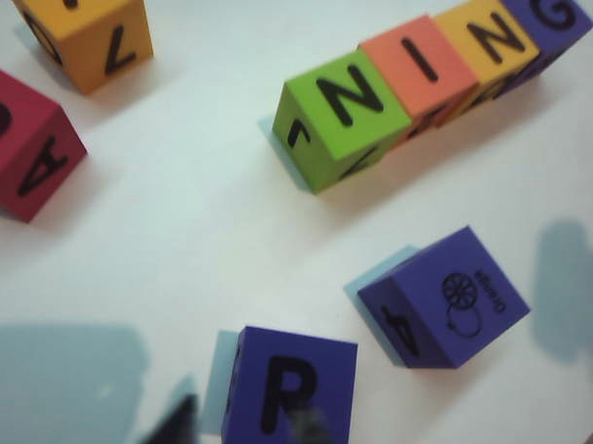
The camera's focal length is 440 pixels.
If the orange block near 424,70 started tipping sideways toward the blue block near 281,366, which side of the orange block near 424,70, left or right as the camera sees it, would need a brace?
left
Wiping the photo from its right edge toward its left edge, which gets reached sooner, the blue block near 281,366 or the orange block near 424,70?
the orange block
